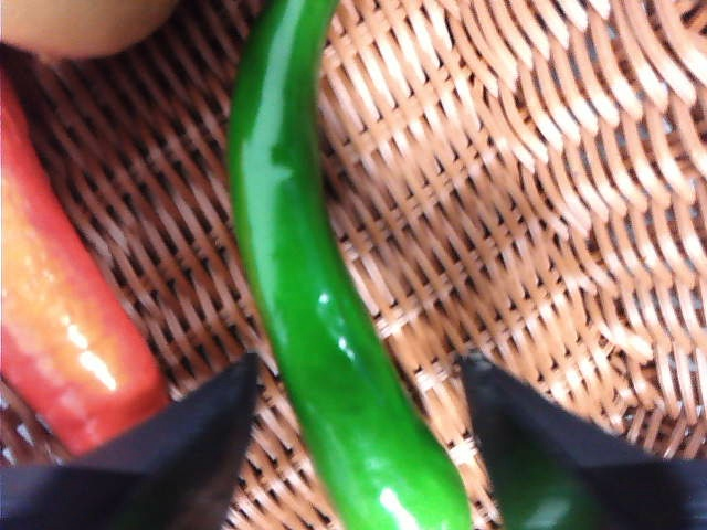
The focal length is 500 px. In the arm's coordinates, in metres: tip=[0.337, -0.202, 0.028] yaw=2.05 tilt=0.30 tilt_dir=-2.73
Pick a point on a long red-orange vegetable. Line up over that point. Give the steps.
Long red-orange vegetable: pixel (55, 308)
Going straight down, the gripper lands at: (361, 367)
Error right in the image ~ -0.064 m
Error up in the image ~ 0.020 m
Image right, in the arm's axes = (cos(yaw), sin(yaw)) = (cos(2.05), sin(2.05)) = (-0.461, 0.887)
Image up, in the arm's axes = (-sin(yaw), cos(yaw)) = (-0.887, -0.461)
Move = error right * image right + error up * image up = -0.064 * (-0.461, 0.887) + 0.020 * (-0.887, -0.461) = (0.012, -0.066) m
Goal = tip + move = (0.337, -0.202) + (0.012, -0.066) = (0.349, -0.268) m
Length of the move = sqrt(0.012**2 + (-0.066)**2) = 0.067 m
Lined up already (within 0.02 m)? 0.067 >= 0.02, so no
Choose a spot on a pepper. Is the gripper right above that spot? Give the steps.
Pepper: pixel (304, 275)
Going straight down, the gripper lands at: (361, 367)
Error right in the image ~ -0.013 m
Error up in the image ~ 0.026 m
Image right, in the arm's axes = (cos(yaw), sin(yaw)) = (cos(2.05), sin(2.05)) = (-0.461, 0.887)
Image up, in the arm's axes = (-sin(yaw), cos(yaw)) = (-0.887, -0.461)
Move = error right * image right + error up * image up = -0.013 * (-0.461, 0.887) + 0.026 * (-0.887, -0.461) = (-0.017, -0.024) m
Goal = tip + move = (0.337, -0.202) + (-0.017, -0.024) = (0.320, -0.226) m
Length of the move = sqrt((-0.017)**2 + (-0.024)**2) = 0.029 m
Lined up (within 0.02 m)? 0.029 >= 0.02, so no
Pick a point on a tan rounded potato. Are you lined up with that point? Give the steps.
Tan rounded potato: pixel (76, 18)
Going straight down, the gripper lands at: (361, 367)
Error right in the image ~ -0.051 m
Error up in the image ~ 0.074 m
Image right, in the arm's axes = (cos(yaw), sin(yaw)) = (cos(2.05), sin(2.05)) = (-0.461, 0.887)
Image up, in the arm's axes = (-sin(yaw), cos(yaw)) = (-0.887, -0.461)
Move = error right * image right + error up * image up = -0.051 * (-0.461, 0.887) + 0.074 * (-0.887, -0.461) = (-0.042, -0.079) m
Goal = tip + move = (0.337, -0.202) + (-0.042, -0.079) = (0.295, -0.281) m
Length of the move = sqrt((-0.042)**2 + (-0.079)**2) = 0.089 m
Lined up (within 0.02 m)? 0.089 >= 0.02, so no
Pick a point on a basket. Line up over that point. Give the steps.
Basket: pixel (530, 200)
Going straight down, the gripper lands at: (361, 367)
Error right in the image ~ 0.046 m
Error up in the image ~ 0.044 m
Image right, in the arm's axes = (cos(yaw), sin(yaw)) = (cos(2.05), sin(2.05)) = (-0.461, 0.887)
Image up, in the arm's axes = (-sin(yaw), cos(yaw)) = (-0.887, -0.461)
Move = error right * image right + error up * image up = 0.046 * (-0.461, 0.887) + 0.044 * (-0.887, -0.461) = (-0.060, 0.021) m
Goal = tip + move = (0.337, -0.202) + (-0.060, 0.021) = (0.277, -0.181) m
Length of the move = sqrt((-0.060)**2 + 0.021**2) = 0.064 m
Lined up already (within 0.02 m)? 0.064 >= 0.02, so no
